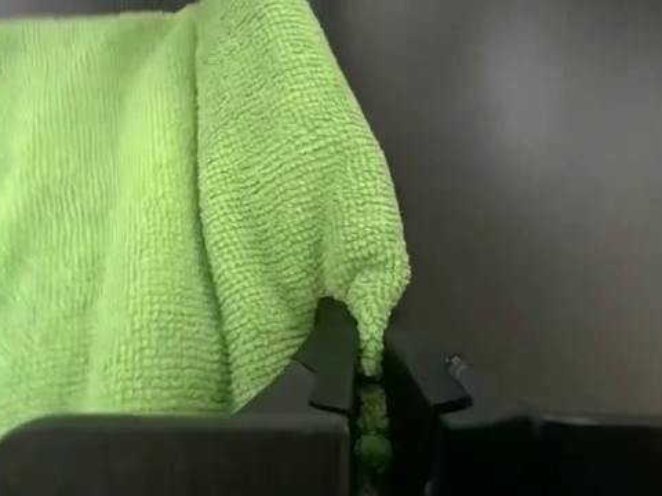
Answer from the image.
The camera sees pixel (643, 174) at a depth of 13.7 centimeters.
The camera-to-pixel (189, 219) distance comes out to 11.9 centimeters.
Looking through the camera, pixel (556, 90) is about 15.1 centimeters away.
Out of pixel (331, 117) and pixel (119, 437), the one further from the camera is pixel (331, 117).
